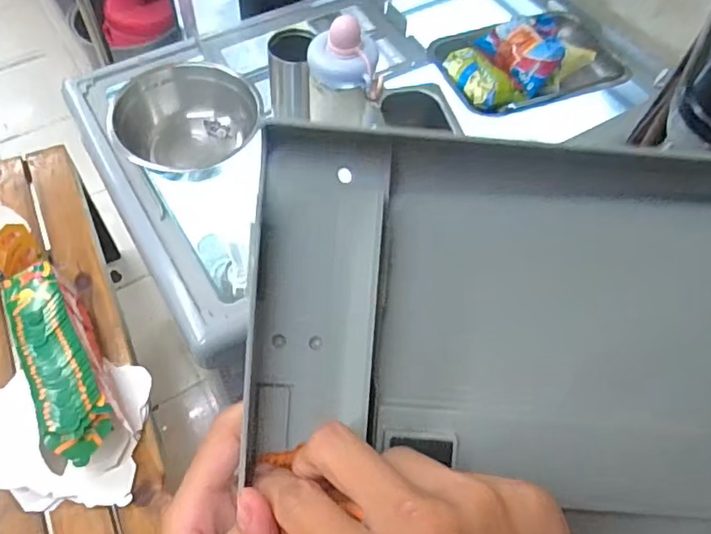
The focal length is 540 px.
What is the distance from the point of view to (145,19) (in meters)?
1.654

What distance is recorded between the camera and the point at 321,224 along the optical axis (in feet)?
0.736

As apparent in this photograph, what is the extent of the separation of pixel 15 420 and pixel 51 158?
24.33 inches

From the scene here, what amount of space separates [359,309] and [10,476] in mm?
890

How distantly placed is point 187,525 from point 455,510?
11.1cm

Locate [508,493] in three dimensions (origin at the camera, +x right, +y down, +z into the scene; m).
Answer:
(0.046, 0.069, 0.165)

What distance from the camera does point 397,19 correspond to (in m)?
0.984

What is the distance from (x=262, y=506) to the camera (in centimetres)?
18.3

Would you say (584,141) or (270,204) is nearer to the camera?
(270,204)

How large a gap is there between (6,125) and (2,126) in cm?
1.5

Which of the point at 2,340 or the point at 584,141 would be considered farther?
the point at 2,340

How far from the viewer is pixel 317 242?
0.224 meters

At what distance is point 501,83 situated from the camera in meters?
0.892

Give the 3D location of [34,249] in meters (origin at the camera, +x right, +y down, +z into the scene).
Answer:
(-0.629, -0.033, 1.022)

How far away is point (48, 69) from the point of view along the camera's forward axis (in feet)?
6.922

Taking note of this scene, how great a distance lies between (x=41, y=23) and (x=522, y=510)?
2754 mm

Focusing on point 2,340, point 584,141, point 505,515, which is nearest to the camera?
point 505,515

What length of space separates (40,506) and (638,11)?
51.18 inches

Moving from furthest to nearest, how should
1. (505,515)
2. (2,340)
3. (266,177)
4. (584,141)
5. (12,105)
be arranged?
1. (12,105)
2. (2,340)
3. (584,141)
4. (266,177)
5. (505,515)

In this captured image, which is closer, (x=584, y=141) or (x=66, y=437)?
(x=66, y=437)

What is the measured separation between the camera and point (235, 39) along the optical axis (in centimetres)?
95.6

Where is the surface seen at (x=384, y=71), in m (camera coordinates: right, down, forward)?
(0.045, -0.327, 0.945)

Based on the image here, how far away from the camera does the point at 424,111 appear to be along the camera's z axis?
77.0 centimetres
